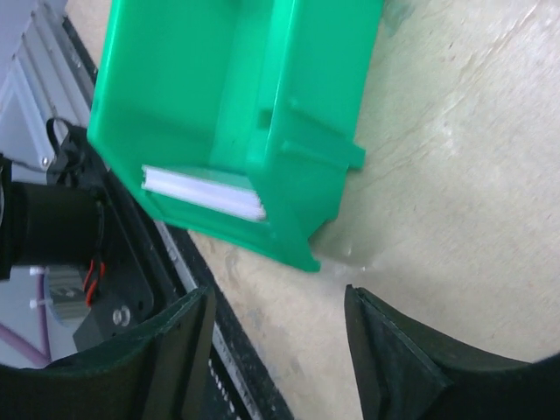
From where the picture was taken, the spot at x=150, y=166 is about 20.8 cm away.
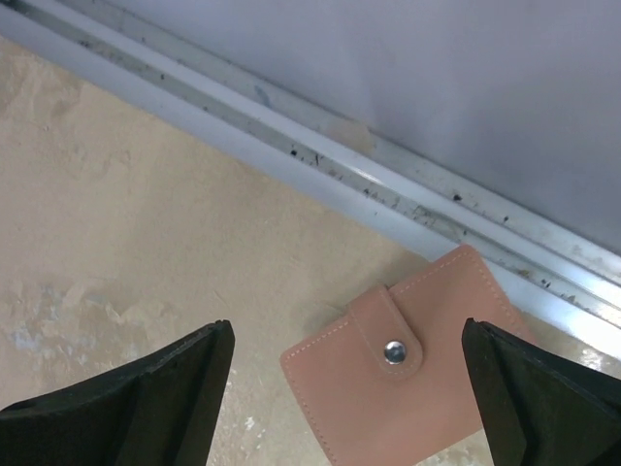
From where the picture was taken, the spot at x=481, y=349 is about 12.4 cm away.
